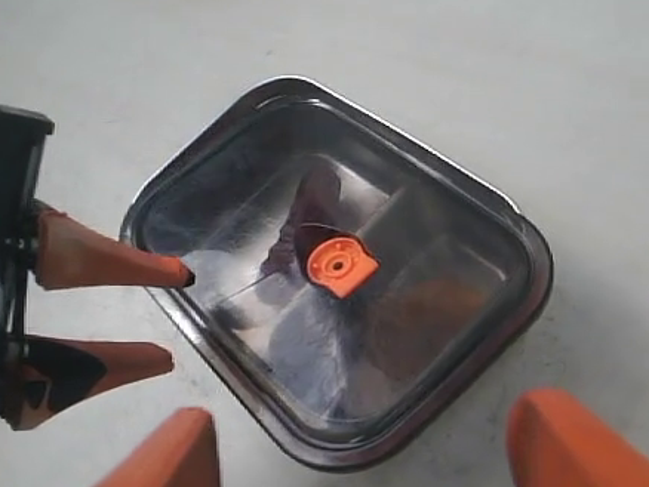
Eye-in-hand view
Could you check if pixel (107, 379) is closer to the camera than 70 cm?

Yes.

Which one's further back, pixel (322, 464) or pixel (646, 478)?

Pixel (322, 464).

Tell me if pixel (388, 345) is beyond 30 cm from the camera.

Yes.

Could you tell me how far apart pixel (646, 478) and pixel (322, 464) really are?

24.7 cm.

